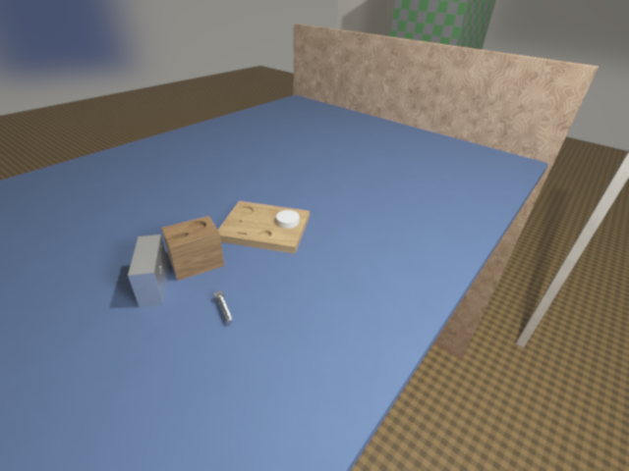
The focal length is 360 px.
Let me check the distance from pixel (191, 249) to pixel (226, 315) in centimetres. 12.8
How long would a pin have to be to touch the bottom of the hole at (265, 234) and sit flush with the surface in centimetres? 0.8
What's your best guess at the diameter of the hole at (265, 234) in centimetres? 2.5
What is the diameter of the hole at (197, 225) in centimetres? 2.9
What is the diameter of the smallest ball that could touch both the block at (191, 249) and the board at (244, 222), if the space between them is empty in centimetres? 1.8
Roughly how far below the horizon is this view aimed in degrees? 36
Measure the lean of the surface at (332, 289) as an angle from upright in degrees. 90
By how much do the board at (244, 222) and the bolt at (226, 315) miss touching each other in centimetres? 13.2
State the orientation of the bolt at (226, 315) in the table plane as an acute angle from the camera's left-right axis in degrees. 63
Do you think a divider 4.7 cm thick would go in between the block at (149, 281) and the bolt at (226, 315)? Yes
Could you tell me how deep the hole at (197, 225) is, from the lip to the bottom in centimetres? 0.8
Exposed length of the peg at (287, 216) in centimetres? 1.2
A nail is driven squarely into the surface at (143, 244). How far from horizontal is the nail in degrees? 90
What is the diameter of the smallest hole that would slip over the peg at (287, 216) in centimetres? 4.5
